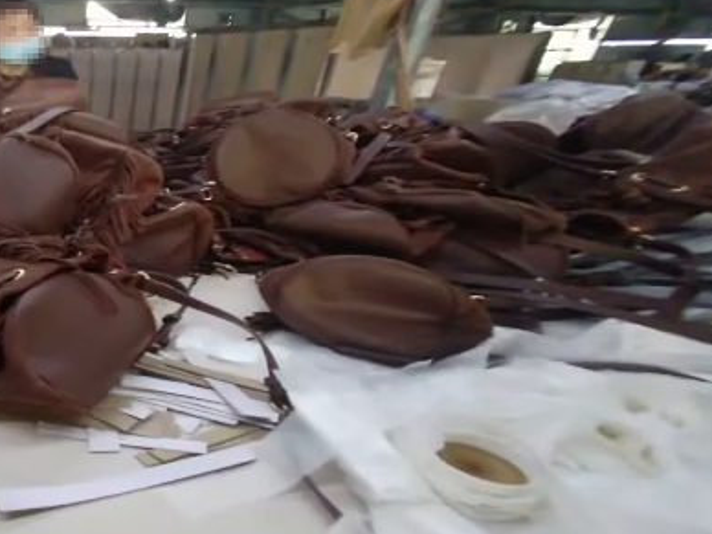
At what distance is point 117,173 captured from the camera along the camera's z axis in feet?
2.27

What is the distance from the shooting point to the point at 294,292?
0.68 meters

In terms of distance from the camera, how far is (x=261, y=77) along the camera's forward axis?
10.350ft

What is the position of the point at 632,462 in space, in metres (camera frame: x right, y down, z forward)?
(0.183, 0.198, 0.598)

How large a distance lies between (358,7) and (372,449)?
1.44 metres

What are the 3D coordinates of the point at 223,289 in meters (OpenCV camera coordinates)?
(-0.162, 0.040, 0.843)

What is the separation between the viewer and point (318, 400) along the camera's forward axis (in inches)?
21.09

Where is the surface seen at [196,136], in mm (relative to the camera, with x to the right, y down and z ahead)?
(-343, -426, 1449)

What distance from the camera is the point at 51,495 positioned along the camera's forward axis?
365 millimetres

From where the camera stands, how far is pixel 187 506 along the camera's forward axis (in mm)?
407

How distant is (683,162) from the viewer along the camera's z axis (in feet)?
3.68

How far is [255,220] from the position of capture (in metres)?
0.98

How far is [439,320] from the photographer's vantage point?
73.1cm
